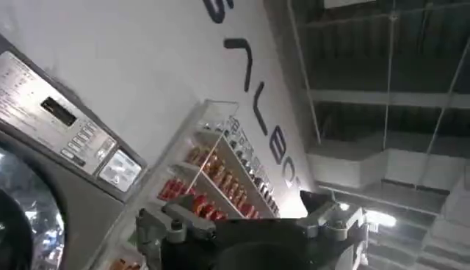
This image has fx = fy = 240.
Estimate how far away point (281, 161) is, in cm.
383.7
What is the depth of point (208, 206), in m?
2.077
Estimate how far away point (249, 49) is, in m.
2.655
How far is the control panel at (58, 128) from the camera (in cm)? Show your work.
True span ≈ 10.6 cm
Opposite edges: (44, 145), (76, 107)
Span in the image = √((76 − 44)² + (145 − 107)²) = 50 px
Distance from the camera = focal length × true span / span in the image = 240 × 10.6 / 50 = 50.9 cm
